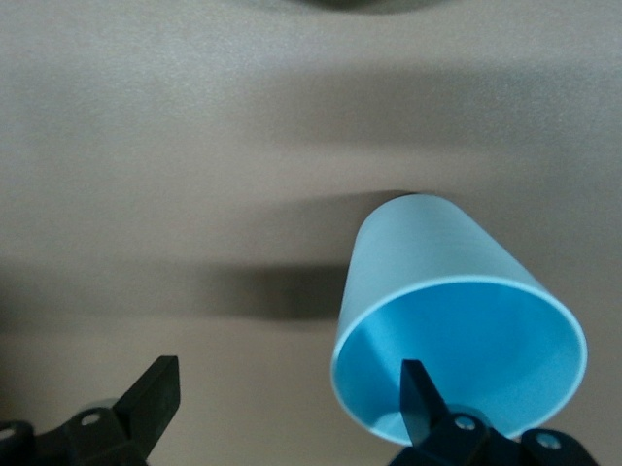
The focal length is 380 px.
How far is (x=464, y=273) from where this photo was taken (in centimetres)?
10.8

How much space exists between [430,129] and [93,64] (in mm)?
152

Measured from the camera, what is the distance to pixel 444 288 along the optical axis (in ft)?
0.621

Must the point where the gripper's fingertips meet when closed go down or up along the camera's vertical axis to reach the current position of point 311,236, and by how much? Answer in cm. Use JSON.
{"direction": "up", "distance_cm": 6.3}

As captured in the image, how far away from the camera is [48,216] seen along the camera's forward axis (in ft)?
0.630

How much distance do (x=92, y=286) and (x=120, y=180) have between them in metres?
0.066

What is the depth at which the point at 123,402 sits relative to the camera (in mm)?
117

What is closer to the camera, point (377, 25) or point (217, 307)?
point (377, 25)

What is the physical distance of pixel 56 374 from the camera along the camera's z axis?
232 mm

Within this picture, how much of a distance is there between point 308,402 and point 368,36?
20.5cm

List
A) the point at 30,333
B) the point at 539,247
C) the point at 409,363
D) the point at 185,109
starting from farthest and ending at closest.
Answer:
the point at 30,333, the point at 539,247, the point at 185,109, the point at 409,363

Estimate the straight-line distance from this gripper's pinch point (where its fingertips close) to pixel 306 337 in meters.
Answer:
0.052

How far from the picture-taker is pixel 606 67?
160mm

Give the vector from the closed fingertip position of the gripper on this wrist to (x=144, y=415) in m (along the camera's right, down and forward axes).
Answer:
(-0.045, -0.005, -0.043)

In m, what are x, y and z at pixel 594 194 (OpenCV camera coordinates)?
(0.135, -0.021, 0.180)

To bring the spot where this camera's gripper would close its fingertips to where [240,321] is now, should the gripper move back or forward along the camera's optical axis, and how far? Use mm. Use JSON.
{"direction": "forward", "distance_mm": 49}

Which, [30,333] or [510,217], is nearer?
[510,217]

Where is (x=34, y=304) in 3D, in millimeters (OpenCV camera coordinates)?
(-159, 38, 213)

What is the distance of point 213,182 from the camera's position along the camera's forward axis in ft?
0.600

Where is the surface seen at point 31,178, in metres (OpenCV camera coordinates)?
(-0.140, -0.029, 0.185)

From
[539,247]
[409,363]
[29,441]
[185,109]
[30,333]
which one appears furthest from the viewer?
[30,333]

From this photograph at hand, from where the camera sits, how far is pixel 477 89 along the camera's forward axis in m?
0.164

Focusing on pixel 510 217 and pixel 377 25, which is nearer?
pixel 377 25

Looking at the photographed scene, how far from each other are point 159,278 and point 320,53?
0.140m

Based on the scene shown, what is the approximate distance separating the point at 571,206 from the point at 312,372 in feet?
0.541

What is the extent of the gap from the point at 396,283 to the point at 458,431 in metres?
0.043

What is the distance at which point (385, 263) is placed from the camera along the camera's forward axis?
0.128 m
